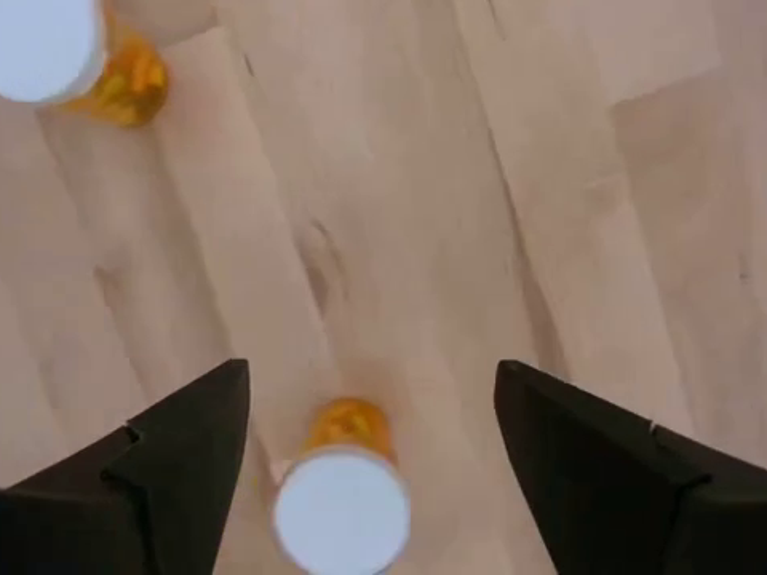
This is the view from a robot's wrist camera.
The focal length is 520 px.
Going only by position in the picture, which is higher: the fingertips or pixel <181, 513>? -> the fingertips
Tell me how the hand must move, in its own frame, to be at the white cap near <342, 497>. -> left 0.7 cm, down 5.2 cm, forward 2.1 cm
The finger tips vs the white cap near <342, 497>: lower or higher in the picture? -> higher
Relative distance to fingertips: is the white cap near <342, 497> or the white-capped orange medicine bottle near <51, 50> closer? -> white cap
